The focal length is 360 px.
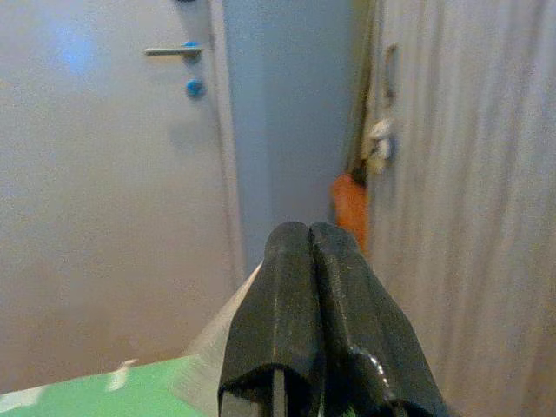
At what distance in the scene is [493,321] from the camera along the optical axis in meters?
0.648

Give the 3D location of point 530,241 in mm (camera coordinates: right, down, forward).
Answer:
(400, 53, 564)

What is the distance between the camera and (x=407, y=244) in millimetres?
791

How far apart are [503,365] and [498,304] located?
120 millimetres

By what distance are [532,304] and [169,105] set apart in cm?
84.0

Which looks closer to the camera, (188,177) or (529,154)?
(529,154)

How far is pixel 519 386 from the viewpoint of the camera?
24.84 inches

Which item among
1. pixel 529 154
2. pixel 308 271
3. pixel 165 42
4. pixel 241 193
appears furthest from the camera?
pixel 241 193

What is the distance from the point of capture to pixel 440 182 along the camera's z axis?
0.684 metres

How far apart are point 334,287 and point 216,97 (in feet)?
2.921

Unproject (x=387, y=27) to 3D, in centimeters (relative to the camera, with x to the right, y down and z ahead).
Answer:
(21.7, -37.4, 72.3)

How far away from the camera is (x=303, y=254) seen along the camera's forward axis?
0.076 meters

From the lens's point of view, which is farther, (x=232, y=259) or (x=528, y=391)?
(x=232, y=259)

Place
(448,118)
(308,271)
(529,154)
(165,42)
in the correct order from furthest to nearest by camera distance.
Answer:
(165,42) → (448,118) → (529,154) → (308,271)

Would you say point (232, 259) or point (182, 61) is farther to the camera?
point (232, 259)

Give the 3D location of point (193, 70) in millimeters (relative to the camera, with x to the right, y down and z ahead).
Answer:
(-214, -335, 853)

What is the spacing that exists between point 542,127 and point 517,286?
0.265 metres

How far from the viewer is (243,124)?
0.934 m

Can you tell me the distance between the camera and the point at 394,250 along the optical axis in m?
0.828

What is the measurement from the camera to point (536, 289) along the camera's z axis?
22.52 inches

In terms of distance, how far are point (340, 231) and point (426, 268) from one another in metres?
0.740

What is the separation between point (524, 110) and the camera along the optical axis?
1.728 ft

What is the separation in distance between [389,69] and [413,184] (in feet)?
0.805
